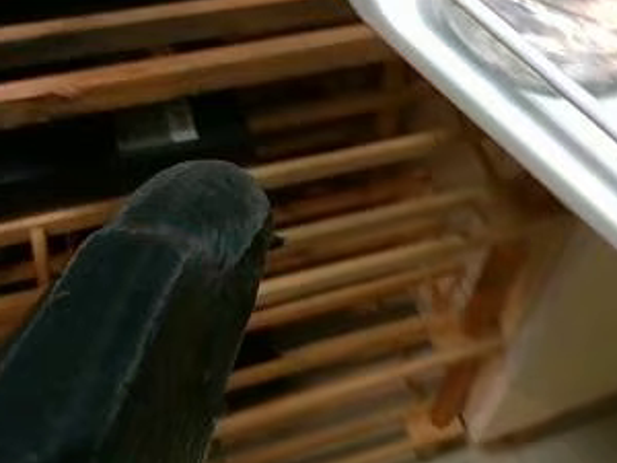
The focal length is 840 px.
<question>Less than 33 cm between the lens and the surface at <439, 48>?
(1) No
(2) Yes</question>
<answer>(2) Yes</answer>
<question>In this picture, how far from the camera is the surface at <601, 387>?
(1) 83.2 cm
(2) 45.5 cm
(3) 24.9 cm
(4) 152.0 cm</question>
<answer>(1) 83.2 cm</answer>
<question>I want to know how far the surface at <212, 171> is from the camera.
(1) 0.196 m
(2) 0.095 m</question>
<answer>(2) 0.095 m</answer>
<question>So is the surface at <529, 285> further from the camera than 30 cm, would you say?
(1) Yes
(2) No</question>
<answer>(1) Yes</answer>
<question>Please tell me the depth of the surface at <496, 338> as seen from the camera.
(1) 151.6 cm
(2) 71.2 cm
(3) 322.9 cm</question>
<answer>(2) 71.2 cm</answer>
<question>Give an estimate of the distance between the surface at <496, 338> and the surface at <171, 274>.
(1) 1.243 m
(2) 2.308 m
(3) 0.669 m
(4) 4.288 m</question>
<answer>(3) 0.669 m</answer>
